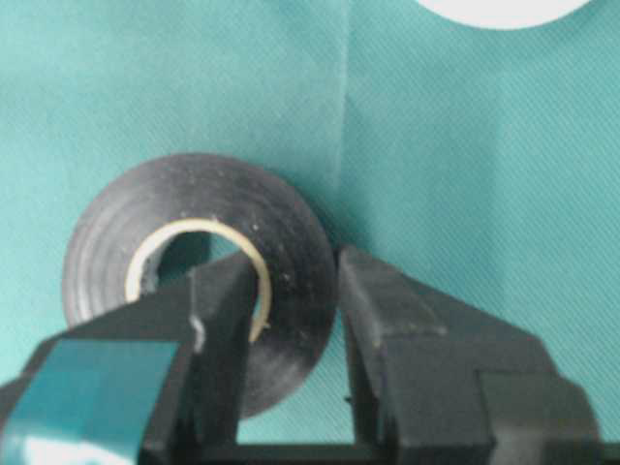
At which pixel can you see the black roll, and how far away, in meters?
<292, 243>, 0.153 m
Is the distance from the camera to the point at <544, 359> smaller than the distance from the camera to the point at <479, 36>? Answer yes or no.
Yes
